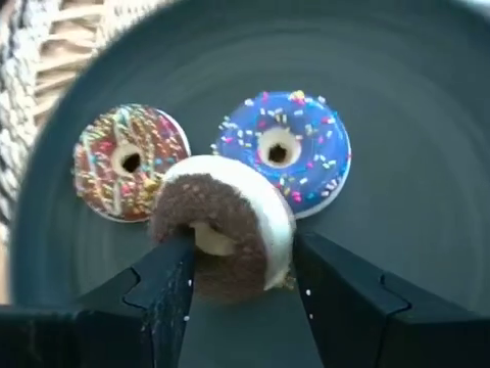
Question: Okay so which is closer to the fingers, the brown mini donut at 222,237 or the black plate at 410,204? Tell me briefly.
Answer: The nearer one: the brown mini donut.

